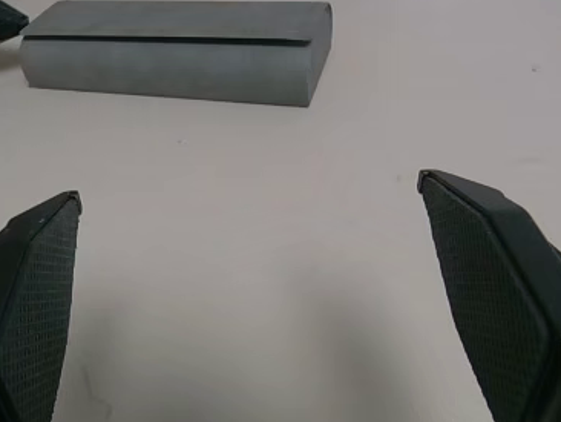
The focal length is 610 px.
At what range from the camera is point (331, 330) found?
18.9 centimetres

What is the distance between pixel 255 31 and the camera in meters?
0.28

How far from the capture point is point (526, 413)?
9.0 centimetres

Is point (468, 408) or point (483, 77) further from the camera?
point (483, 77)

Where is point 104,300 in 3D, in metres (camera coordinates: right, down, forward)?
(-0.059, 0.030, 0.201)

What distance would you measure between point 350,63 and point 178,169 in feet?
0.37

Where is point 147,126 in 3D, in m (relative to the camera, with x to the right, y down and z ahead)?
(-0.062, -0.040, 0.277)

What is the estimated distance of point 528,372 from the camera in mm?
88

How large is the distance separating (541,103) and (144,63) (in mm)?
181

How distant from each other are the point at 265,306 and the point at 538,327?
0.392 ft

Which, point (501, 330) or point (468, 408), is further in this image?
point (468, 408)

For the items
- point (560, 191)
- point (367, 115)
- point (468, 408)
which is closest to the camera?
point (468, 408)

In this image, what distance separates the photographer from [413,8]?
1.148 ft

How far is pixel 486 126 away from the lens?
263mm

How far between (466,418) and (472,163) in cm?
11.0

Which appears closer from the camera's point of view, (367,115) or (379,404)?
(379,404)

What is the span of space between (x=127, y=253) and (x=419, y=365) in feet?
0.34

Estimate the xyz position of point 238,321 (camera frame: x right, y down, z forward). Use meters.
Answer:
(-0.014, 0.035, 0.193)

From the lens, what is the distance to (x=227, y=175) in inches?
9.74

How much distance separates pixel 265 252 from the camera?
0.705 ft

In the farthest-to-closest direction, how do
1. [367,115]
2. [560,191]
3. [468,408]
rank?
[367,115], [560,191], [468,408]

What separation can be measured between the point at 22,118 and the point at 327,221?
0.17 metres

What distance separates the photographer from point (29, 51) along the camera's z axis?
0.982 feet
